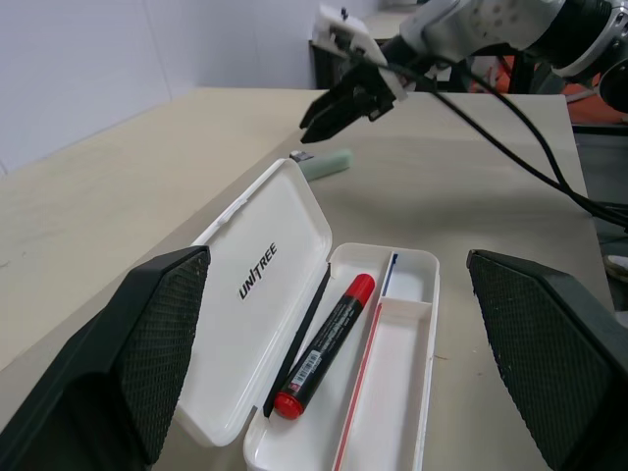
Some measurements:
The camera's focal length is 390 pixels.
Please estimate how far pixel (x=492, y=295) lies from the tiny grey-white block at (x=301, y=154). About 420 millimeters
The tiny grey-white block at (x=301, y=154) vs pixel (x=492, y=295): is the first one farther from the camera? Yes
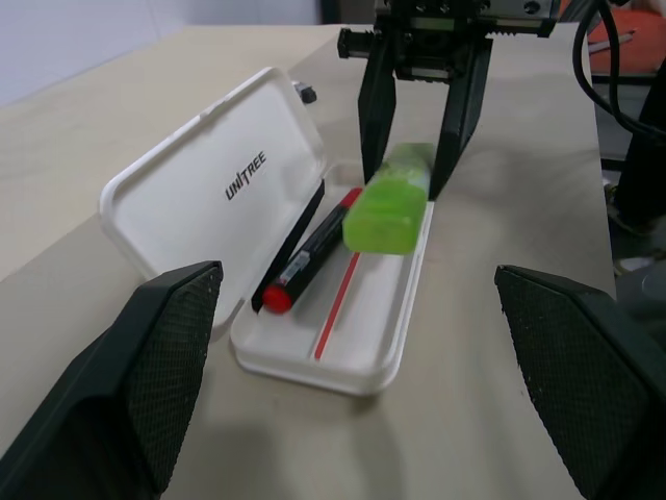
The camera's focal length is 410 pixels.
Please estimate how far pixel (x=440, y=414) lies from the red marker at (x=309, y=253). About 114 millimeters
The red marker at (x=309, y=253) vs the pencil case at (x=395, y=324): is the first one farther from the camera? Yes
